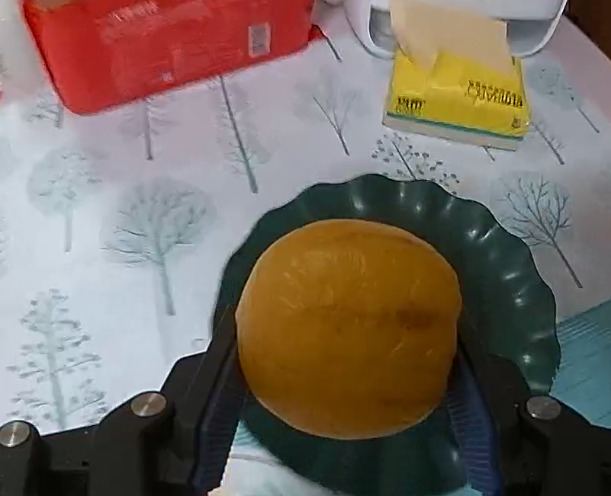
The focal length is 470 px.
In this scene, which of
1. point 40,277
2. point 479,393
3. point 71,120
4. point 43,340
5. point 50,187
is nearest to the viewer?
point 479,393

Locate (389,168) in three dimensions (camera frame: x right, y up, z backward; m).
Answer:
(0.074, 0.070, -0.405)

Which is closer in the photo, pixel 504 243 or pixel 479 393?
pixel 479 393

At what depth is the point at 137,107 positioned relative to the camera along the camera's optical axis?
1.447 ft

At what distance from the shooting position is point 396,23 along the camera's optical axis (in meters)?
0.386

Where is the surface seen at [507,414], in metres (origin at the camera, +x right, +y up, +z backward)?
(0.036, -0.032, -0.077)

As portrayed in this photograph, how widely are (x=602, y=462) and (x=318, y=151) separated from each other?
14.67 inches

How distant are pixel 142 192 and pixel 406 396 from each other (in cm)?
34.7

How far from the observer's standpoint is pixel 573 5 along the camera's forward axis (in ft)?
5.821

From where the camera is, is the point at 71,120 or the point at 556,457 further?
the point at 71,120

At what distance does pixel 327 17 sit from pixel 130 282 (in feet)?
1.296

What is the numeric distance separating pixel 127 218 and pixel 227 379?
0.313m

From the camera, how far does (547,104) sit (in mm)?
456

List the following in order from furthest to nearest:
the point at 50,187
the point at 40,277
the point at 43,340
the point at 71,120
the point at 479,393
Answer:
the point at 71,120, the point at 50,187, the point at 40,277, the point at 43,340, the point at 479,393

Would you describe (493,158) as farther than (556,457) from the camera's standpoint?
Yes

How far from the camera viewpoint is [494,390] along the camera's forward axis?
0.084 meters

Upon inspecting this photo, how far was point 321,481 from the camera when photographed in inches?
9.97

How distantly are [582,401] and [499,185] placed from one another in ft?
0.673

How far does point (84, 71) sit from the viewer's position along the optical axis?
37.7cm

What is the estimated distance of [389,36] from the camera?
0.460 meters

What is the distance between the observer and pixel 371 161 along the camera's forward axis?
0.408m

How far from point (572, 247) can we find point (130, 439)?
391mm

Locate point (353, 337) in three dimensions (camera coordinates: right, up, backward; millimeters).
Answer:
(9, -17, -86)
